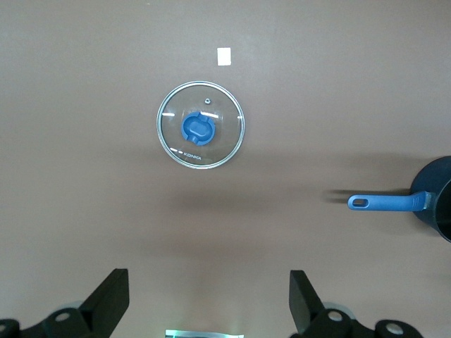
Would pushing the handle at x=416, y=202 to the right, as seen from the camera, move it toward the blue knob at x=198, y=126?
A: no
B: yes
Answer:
A
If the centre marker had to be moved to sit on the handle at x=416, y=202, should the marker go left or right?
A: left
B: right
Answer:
B
